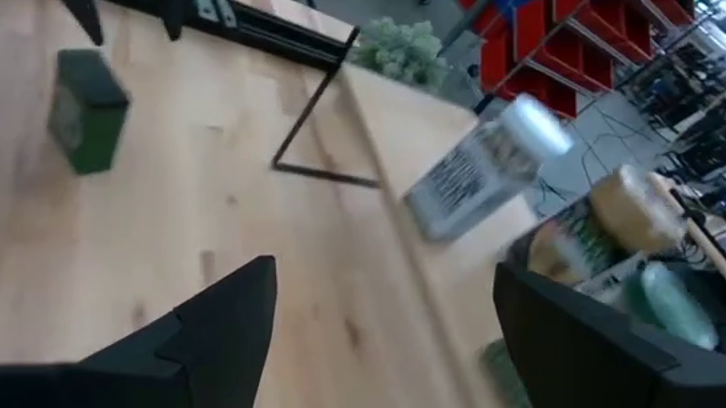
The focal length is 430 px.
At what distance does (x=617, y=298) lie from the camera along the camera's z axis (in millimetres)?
215

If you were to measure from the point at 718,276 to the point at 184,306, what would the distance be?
254.6 cm

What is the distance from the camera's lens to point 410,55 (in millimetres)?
597

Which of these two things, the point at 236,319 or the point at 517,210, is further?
the point at 517,210

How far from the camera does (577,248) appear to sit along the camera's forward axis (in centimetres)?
29.8

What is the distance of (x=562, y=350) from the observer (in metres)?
0.080

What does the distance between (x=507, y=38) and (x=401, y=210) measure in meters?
3.160

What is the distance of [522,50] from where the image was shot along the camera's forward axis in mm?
2933

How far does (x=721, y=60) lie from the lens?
3.973m

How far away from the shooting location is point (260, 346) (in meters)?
0.092

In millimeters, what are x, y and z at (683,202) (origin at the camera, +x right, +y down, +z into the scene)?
(1497, -9, 2063)

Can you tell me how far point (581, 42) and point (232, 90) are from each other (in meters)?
3.247

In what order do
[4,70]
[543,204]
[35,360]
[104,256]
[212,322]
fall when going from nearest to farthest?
[212,322] < [35,360] < [104,256] < [4,70] < [543,204]

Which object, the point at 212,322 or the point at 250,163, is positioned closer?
the point at 212,322

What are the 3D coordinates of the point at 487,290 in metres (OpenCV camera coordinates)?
(0.091, 0.063, 0.319)

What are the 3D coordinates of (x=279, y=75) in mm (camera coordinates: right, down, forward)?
(-117, -180, 600)

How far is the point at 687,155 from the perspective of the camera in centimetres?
413.0

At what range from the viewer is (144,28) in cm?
49.6

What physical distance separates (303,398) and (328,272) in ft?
0.422

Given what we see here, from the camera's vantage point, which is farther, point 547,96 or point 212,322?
point 547,96

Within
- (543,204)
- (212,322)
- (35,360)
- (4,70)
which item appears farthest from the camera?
(543,204)

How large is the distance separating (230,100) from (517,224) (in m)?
0.347

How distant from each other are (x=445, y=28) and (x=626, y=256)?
4.171m
